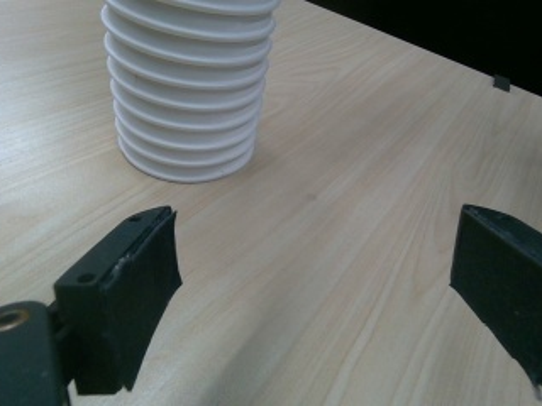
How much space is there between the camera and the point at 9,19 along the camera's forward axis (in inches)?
13.13

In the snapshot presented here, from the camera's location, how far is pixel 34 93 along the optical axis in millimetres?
257

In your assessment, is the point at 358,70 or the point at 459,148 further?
the point at 358,70

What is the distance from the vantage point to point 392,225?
223 millimetres

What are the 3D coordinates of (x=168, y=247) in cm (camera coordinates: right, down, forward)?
(-2.5, 1.1, 9.1)

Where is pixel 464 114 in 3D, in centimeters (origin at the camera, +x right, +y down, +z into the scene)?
(19.7, -9.0, 36.7)

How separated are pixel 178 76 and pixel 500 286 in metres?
0.16

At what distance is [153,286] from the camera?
0.08 meters

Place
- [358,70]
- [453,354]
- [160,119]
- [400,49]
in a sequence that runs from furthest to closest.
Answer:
[400,49], [358,70], [160,119], [453,354]

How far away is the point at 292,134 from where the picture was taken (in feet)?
0.92

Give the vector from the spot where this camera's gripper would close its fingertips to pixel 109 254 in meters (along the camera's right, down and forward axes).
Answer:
(-0.044, 0.003, -0.040)

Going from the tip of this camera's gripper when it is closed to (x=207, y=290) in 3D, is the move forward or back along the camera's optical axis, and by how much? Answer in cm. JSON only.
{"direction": "forward", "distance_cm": 5.6}

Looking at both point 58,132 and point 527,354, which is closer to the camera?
point 527,354

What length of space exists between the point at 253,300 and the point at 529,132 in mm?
354

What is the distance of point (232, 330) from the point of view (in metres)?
0.16

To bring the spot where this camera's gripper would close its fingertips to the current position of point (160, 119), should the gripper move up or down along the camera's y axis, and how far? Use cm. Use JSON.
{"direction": "up", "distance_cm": 5.1}

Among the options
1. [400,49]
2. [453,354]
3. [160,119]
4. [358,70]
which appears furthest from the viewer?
[400,49]

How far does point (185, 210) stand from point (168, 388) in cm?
9.3

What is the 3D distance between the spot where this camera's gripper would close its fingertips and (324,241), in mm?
93

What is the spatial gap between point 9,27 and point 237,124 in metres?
0.26

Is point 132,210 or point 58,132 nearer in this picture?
point 132,210

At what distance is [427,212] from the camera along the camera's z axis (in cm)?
23.9

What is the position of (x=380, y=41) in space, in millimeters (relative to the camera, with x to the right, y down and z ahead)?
(146, -217, 487)

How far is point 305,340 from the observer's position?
159mm

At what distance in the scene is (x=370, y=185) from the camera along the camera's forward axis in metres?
0.25

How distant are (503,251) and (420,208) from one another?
17.2cm

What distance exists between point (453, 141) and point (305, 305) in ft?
0.76
